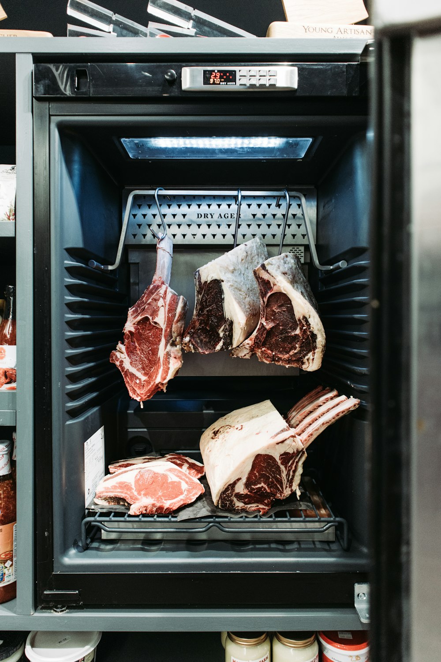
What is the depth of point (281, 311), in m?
0.862
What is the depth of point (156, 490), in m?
0.848
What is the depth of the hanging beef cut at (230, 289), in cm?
91.1
